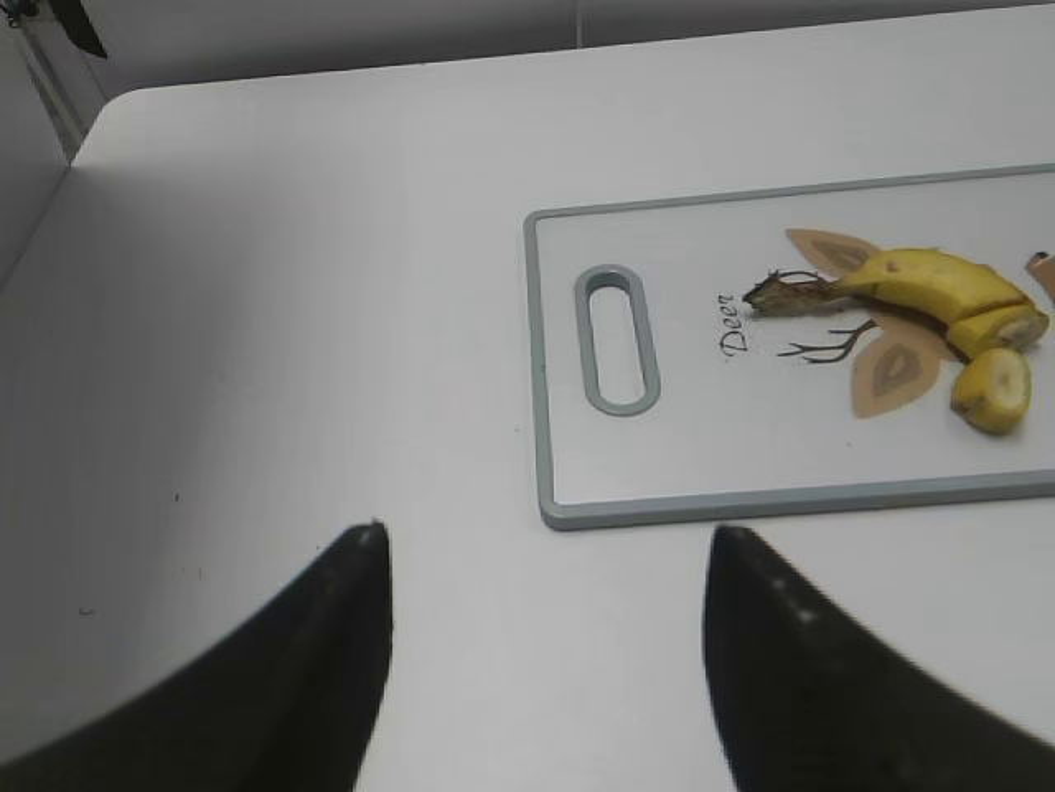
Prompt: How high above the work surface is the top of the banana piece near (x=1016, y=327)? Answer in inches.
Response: 1.3

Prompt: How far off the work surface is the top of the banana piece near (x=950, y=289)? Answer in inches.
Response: 1.4

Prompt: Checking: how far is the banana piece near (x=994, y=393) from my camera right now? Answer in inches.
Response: 15.2

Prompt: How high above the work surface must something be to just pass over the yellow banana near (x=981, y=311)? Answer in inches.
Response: 1.4

